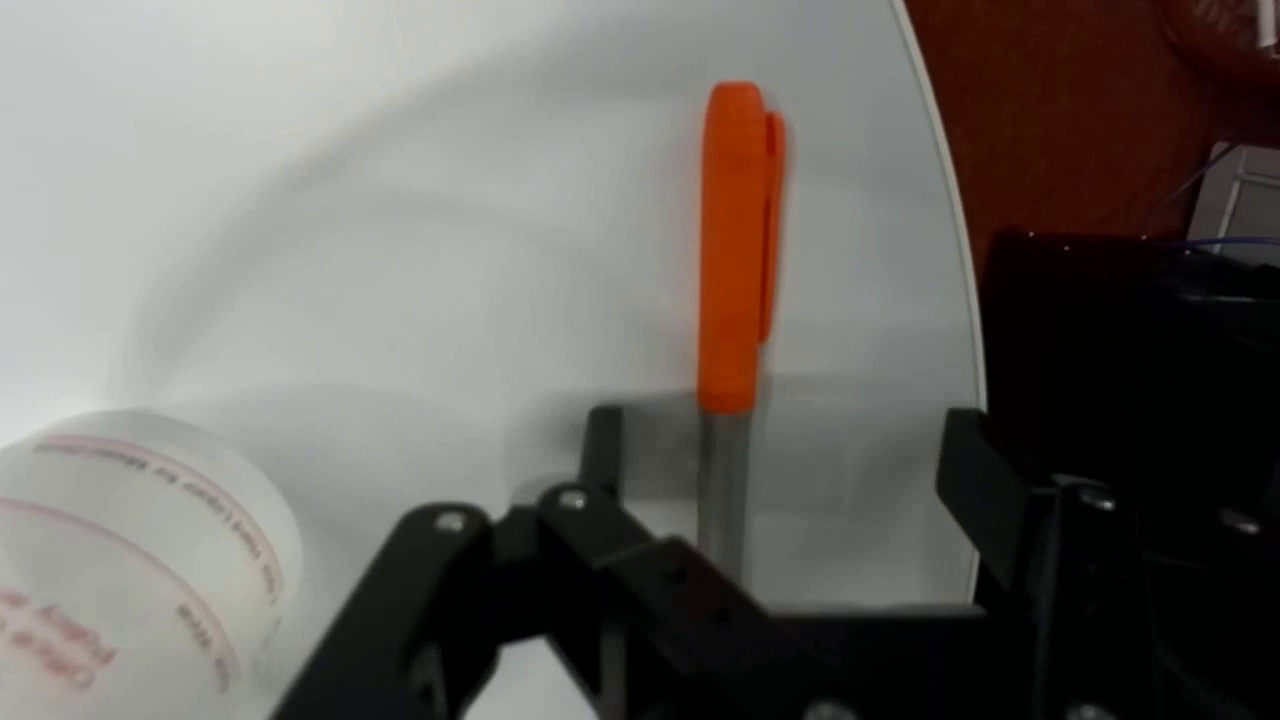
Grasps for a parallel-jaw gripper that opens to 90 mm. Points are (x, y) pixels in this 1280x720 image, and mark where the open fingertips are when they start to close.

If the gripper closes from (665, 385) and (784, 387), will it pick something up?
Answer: Yes

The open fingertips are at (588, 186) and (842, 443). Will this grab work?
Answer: Yes

